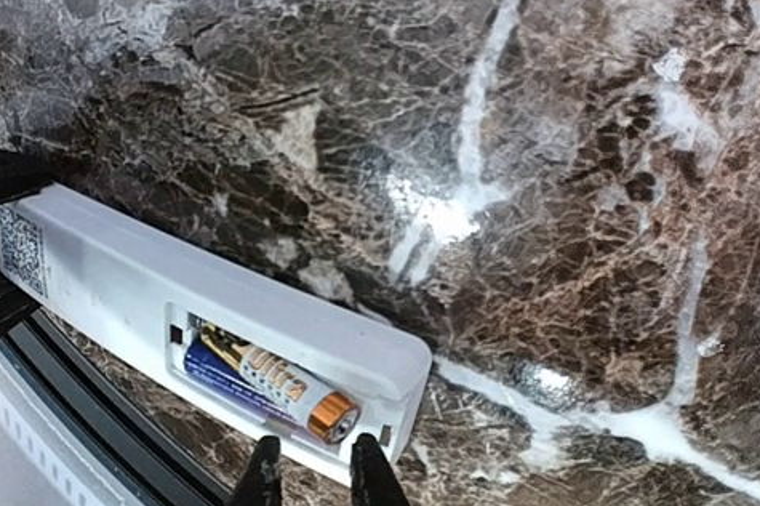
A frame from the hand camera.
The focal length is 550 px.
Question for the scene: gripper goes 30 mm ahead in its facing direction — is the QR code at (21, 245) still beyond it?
Yep
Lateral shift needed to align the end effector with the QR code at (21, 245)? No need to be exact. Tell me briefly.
Approximately 94 mm to the left.
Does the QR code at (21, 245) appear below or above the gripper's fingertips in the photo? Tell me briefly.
The QR code at (21, 245) appears above the gripper's fingertips in the photo.
